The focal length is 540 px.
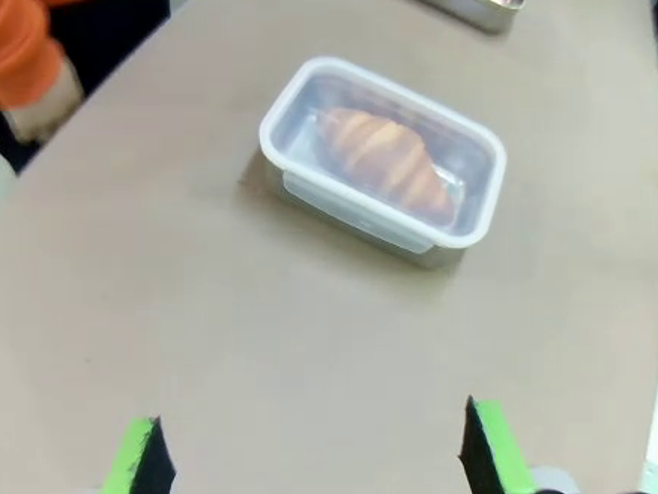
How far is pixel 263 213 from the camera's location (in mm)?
439

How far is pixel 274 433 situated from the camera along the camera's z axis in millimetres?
357

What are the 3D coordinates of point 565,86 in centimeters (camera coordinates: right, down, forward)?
(29.7, -20.5, 62.1)

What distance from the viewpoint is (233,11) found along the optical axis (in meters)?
0.556

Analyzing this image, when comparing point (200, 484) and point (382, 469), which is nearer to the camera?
point (200, 484)

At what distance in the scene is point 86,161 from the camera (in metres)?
0.428

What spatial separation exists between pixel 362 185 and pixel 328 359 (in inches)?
6.00

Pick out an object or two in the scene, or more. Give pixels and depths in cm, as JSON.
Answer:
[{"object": "lidded container", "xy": [382, 155], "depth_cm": 47.5}]

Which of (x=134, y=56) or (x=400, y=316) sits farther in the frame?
(x=134, y=56)

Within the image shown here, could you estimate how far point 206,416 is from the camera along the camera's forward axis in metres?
0.352

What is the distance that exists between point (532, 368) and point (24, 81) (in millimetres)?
504

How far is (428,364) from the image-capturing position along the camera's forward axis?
40.6 cm

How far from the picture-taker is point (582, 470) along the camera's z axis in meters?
0.385

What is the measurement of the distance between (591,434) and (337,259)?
26.2 centimetres

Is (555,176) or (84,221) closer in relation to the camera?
(84,221)

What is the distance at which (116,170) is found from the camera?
43.0 cm

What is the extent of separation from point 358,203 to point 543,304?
193 millimetres

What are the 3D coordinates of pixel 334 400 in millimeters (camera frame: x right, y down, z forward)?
(4, 110, 377)
